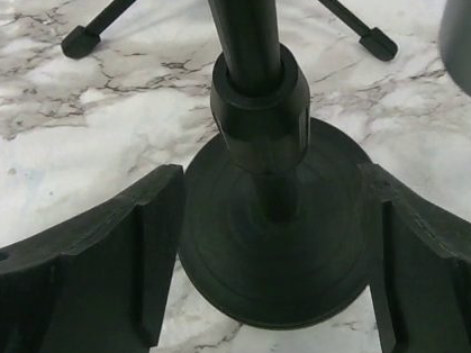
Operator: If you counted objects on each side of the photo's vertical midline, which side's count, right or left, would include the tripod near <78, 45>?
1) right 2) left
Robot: 2
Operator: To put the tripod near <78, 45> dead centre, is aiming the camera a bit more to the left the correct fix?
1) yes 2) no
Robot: 1
